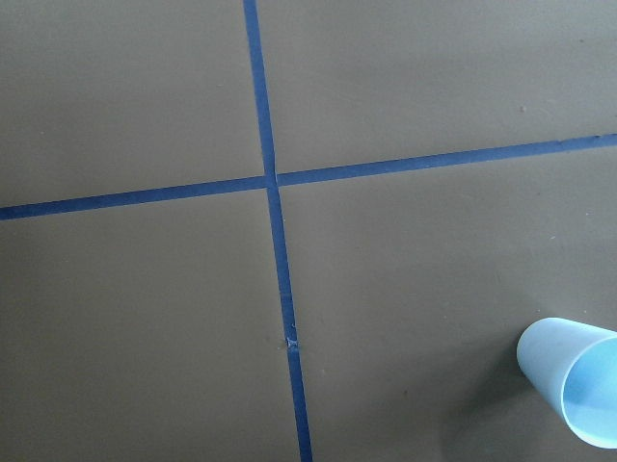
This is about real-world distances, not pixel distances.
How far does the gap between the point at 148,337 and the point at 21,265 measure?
0.383 ft

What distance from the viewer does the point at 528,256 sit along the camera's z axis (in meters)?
0.371

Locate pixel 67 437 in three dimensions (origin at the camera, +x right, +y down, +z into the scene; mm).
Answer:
(-200, 168, 368)

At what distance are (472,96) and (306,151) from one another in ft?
0.465

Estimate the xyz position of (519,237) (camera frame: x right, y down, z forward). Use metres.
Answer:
(0.173, 0.003, 0.369)

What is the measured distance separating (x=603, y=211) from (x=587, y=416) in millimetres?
163

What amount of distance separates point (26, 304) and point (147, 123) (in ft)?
0.579

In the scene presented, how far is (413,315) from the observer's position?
0.371 meters

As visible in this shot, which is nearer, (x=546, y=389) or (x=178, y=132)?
(x=546, y=389)

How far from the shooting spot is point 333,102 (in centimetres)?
35.9

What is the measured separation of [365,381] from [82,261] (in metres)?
0.251

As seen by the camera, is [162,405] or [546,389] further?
[162,405]

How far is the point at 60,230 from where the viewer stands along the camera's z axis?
1.176 feet

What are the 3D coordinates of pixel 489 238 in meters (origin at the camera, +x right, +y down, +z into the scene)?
(0.148, 0.004, 0.369)

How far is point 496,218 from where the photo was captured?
36.8cm

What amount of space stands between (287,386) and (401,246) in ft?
0.488

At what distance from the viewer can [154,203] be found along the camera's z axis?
1.179 ft

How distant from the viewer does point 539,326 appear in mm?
361

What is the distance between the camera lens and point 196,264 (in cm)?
36.3

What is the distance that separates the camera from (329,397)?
0.373m
